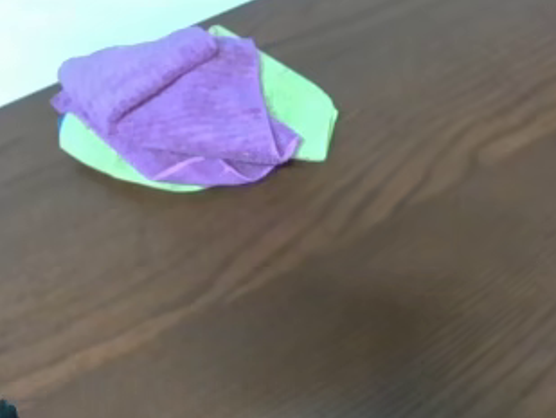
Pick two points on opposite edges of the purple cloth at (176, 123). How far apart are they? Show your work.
Actual span ≈ 12.2 cm
Edge pixels: (156, 42), (192, 183)
Span in the image = √((192 − 156)² + (183 − 42)²) = 146 px
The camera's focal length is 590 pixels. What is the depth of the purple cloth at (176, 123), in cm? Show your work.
Distance = focal length × actual span ÷ span in the image = 590 × 12.2 ÷ 146 = 49.3 cm
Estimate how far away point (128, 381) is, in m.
0.383
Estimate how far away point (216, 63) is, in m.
0.465
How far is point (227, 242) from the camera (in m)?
0.444
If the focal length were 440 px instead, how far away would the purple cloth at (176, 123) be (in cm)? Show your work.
Distance = focal length × actual span ÷ span in the image = 440 × 12.2 ÷ 146 = 36.8 cm
